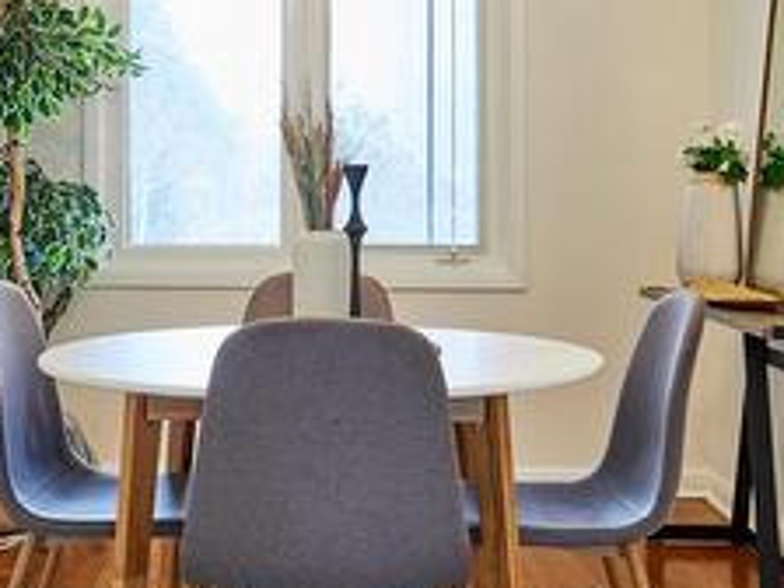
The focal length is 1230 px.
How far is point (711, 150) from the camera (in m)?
3.314
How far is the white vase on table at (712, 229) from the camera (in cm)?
332.8
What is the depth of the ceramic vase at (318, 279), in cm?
236.1
